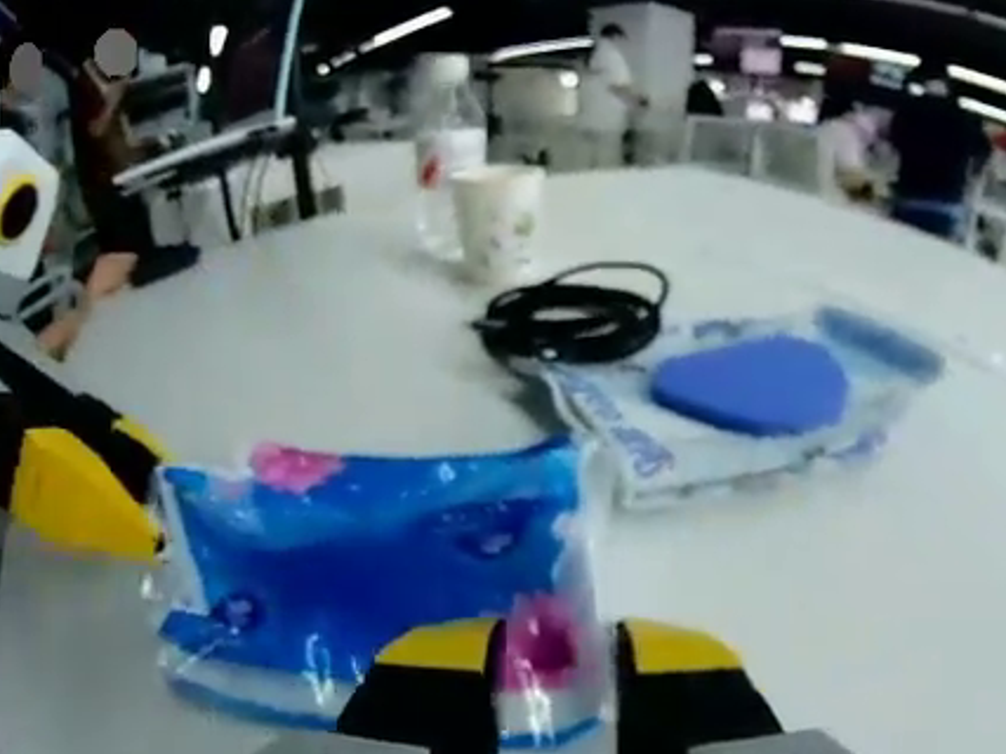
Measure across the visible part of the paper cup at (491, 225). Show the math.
Actual span ~ 5.6 cm
Edge pixels: (458, 225), (538, 225)
Apparent span = 538 - 458 = 80 px
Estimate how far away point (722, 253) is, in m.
0.441
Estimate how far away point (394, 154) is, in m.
1.852
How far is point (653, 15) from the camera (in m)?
4.004
